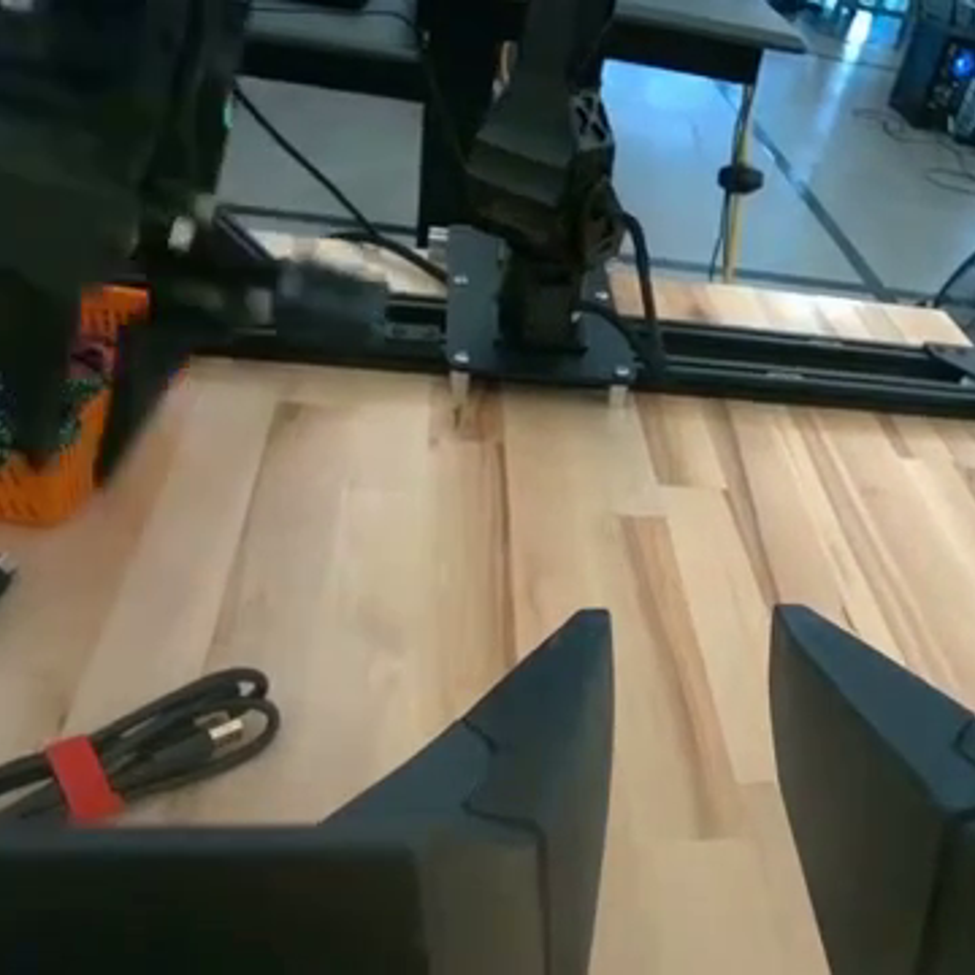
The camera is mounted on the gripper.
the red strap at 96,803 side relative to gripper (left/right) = left
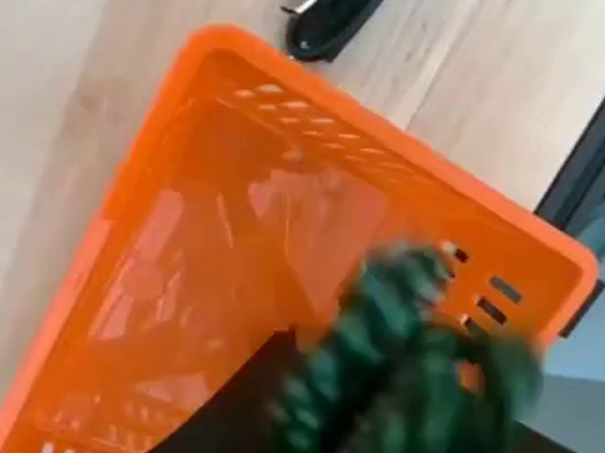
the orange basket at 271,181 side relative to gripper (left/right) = left
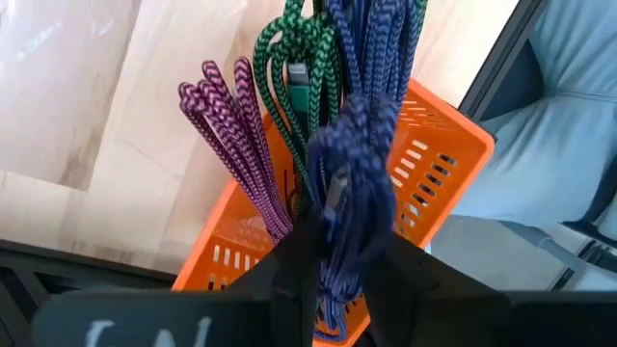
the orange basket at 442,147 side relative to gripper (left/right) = right
